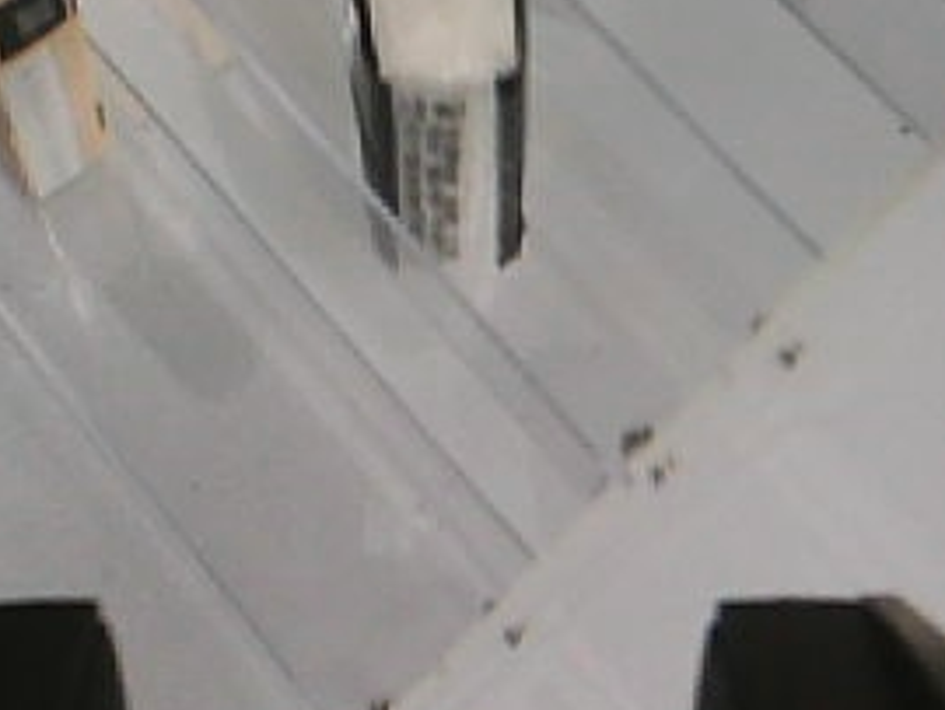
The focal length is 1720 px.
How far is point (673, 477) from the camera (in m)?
0.379
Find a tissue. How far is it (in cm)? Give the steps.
Pixel: (435, 1)
Edges: (351, 28), (525, 17)
Apparent size = sqrt((525 - 351)^2 + (28 - 17)^2) = 174 px
Physical size ≈ 2.5 cm
Distance from the camera = focal length * physical size / apparent size = 1720 * 2.5 / 174 = 24.7 cm
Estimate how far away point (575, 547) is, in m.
0.373
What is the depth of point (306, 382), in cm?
38.5
